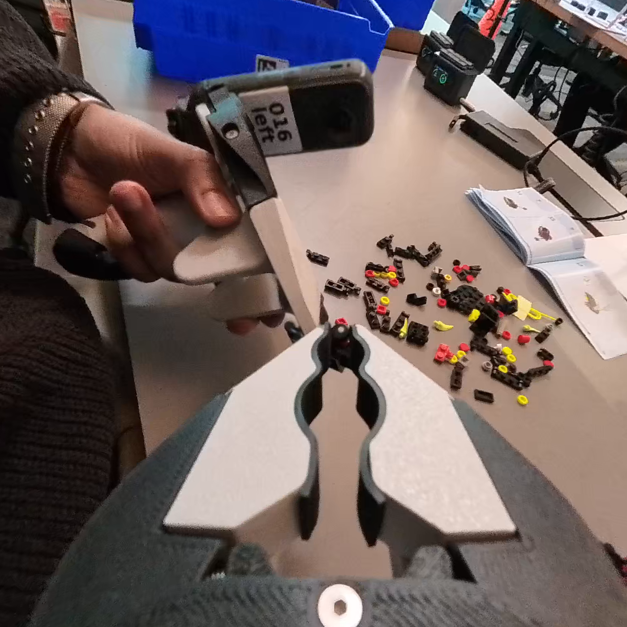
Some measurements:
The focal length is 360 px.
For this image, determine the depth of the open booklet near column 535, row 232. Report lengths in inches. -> 16.9 in
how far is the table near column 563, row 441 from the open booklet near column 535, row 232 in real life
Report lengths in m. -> 0.267 m
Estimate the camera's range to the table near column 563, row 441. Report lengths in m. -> 0.262 m
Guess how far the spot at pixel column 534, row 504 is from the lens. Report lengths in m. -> 0.060 m
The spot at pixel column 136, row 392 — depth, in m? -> 0.238 m
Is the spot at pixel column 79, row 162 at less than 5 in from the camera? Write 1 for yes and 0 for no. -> 0
